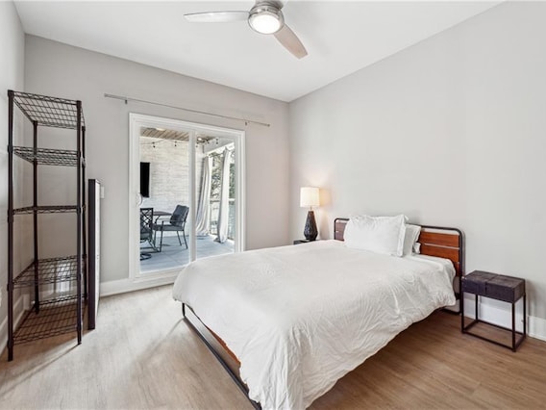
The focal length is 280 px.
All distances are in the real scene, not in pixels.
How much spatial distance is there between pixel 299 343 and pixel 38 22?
3653mm

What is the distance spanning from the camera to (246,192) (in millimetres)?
4399

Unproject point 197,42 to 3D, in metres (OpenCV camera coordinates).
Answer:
(-0.81, -1.75, 3.00)

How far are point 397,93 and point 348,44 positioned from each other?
794 mm

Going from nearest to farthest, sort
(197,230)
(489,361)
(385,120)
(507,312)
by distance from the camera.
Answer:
(489,361) < (507,312) < (385,120) < (197,230)

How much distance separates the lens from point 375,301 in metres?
1.76

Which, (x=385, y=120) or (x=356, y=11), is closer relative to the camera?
(x=356, y=11)

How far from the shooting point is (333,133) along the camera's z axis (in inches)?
157

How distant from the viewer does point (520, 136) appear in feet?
7.34

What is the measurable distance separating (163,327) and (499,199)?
3181mm

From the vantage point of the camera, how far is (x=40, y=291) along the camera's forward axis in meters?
2.95

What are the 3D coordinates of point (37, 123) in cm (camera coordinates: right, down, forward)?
(-234, -81, 283)

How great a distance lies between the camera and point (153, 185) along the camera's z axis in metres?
3.72

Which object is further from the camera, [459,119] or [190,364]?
[459,119]

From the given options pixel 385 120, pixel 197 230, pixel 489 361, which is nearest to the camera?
pixel 489 361

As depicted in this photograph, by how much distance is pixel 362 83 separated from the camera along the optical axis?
3544mm

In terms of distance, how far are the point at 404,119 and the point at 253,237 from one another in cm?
273

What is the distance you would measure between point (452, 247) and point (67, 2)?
163 inches

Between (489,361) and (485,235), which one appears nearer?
(489,361)

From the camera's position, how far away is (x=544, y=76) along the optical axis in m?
2.12

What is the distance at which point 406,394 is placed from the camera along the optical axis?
1.61 metres

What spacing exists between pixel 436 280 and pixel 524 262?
73 cm

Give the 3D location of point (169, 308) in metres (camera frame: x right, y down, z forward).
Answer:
(-1.08, 1.09, 2.93)
